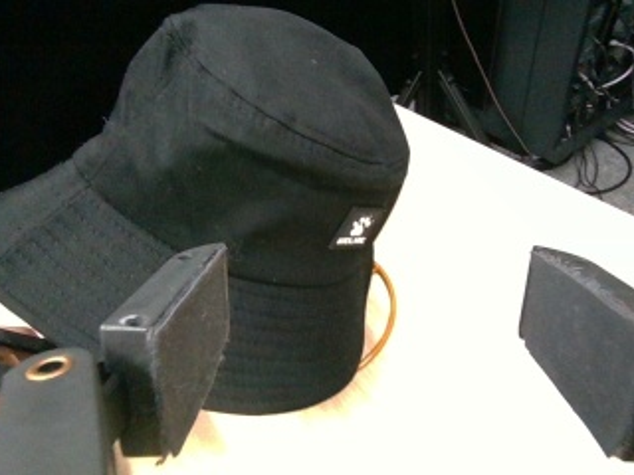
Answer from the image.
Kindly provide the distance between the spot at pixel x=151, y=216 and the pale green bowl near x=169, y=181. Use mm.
The camera can't see the pale green bowl from here.

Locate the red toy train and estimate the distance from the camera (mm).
No red toy train in view, so I can't say.

